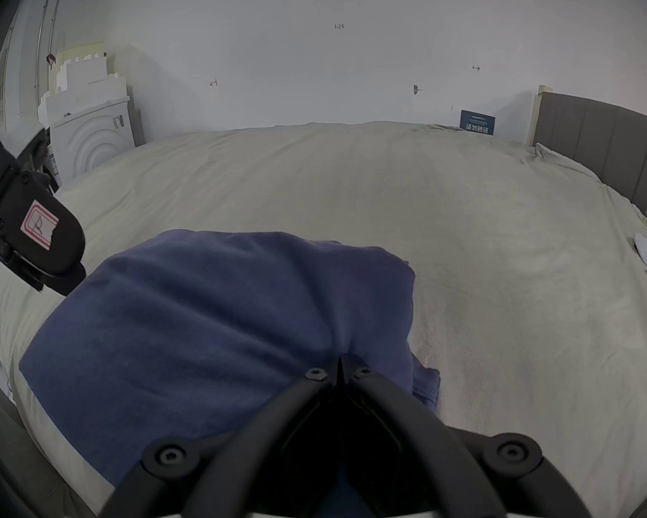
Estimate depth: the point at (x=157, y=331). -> 11cm
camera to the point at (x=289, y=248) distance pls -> 14cm
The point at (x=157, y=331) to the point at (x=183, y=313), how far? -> 2cm
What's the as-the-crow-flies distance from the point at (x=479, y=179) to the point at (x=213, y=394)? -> 45cm
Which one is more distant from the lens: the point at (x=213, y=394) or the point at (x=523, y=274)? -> The point at (x=523, y=274)
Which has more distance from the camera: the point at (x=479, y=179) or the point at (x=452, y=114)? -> The point at (x=452, y=114)
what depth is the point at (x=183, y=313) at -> 12cm
